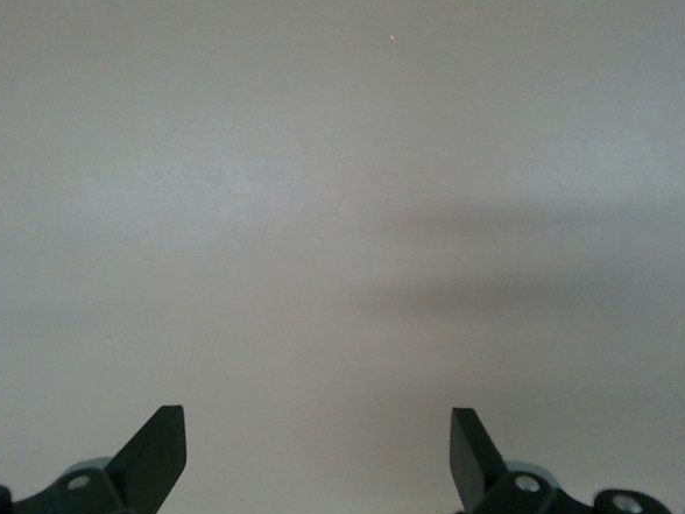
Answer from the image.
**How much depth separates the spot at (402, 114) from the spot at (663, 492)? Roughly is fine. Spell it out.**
ten centimetres

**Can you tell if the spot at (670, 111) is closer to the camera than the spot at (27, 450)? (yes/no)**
yes

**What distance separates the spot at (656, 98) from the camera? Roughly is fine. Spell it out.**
forty-eight centimetres

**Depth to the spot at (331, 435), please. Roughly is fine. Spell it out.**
fifty-six centimetres

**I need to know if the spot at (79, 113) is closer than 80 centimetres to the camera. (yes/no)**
yes

